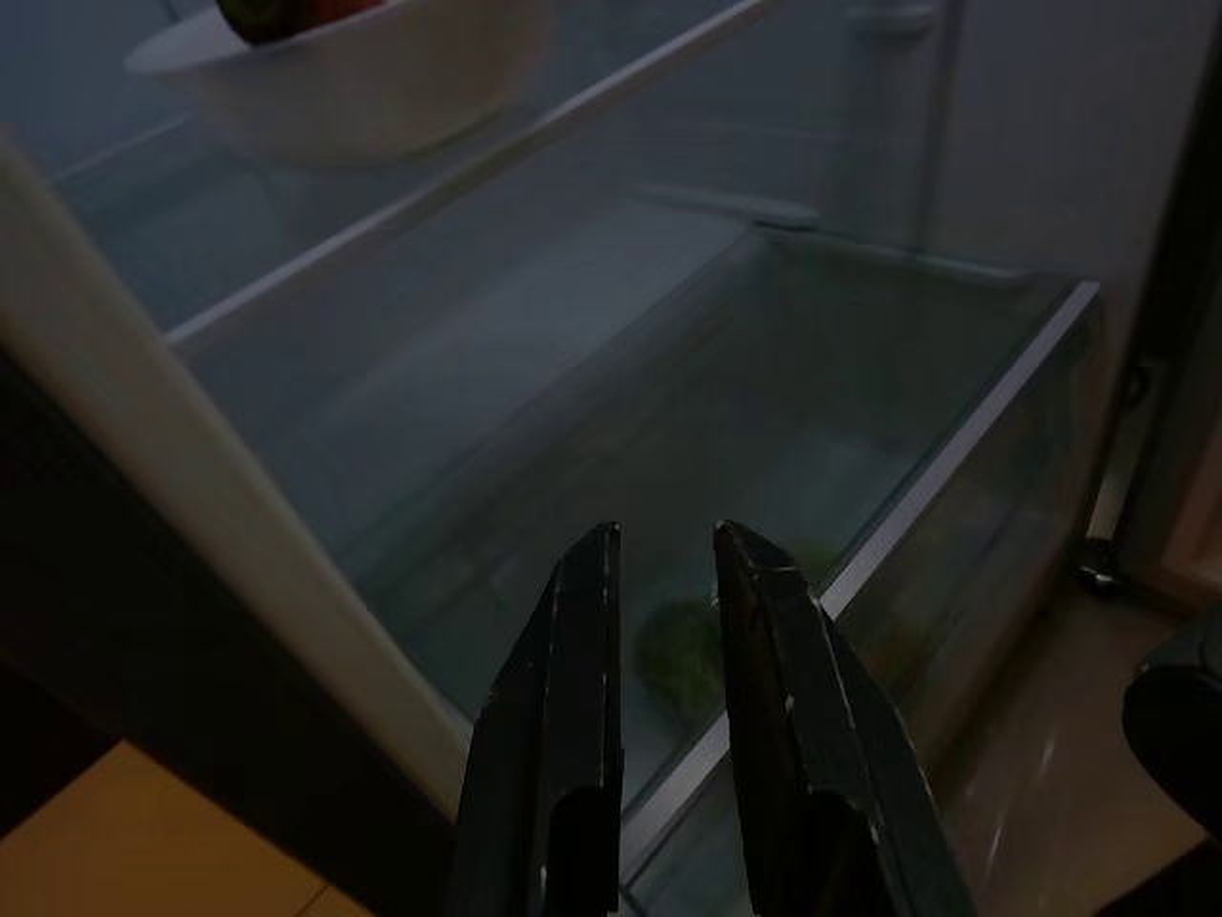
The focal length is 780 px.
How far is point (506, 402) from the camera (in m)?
0.53
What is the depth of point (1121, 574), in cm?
64.9
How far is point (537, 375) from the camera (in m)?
0.55
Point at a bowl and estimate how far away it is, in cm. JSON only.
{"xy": [363, 90], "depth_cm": 23.9}
